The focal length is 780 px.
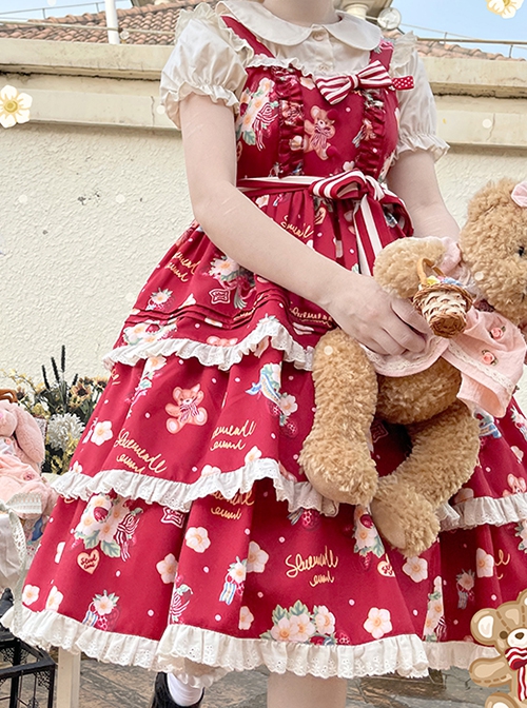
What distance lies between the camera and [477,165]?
8.92 feet

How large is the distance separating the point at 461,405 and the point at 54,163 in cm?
215

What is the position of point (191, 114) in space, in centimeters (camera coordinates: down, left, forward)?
(-32, 10, 103)

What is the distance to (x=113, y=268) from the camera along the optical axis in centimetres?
271

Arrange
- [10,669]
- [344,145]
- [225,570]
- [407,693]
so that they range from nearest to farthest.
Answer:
[225,570]
[344,145]
[10,669]
[407,693]

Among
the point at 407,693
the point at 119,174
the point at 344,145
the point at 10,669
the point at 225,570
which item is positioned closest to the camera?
the point at 225,570

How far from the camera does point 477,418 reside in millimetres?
993

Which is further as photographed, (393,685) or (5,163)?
(5,163)

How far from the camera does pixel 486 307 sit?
2.90 ft

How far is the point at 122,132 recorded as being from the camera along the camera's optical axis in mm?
2693

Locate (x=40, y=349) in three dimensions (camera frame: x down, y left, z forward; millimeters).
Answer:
(-16, 771, 2682)

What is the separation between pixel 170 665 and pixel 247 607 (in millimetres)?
102

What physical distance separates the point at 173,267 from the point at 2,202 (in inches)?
72.6

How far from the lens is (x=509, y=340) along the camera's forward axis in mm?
862

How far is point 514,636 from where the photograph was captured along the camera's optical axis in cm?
72

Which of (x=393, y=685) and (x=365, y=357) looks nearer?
(x=365, y=357)

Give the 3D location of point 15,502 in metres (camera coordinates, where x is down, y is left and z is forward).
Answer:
(0.29, 0.49, 1.54)

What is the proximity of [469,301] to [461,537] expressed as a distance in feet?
1.15

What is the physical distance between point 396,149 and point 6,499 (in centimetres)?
108

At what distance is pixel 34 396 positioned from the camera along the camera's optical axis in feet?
8.08

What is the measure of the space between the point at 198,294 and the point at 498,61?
2.05 meters

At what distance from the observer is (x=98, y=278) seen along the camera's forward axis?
8.85 ft
